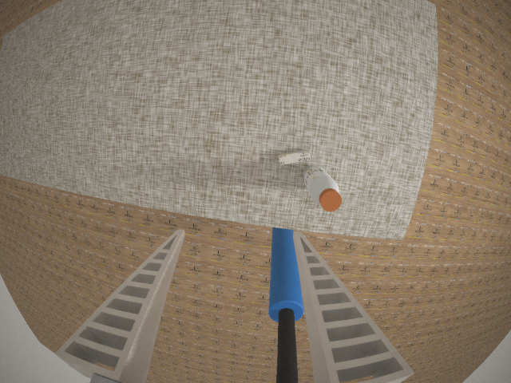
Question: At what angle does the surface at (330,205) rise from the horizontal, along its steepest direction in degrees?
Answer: 0

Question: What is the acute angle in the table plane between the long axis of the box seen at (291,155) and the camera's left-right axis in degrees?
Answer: 11

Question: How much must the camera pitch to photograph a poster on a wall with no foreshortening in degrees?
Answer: 72

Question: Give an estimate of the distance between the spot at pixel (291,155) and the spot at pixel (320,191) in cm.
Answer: 11.6

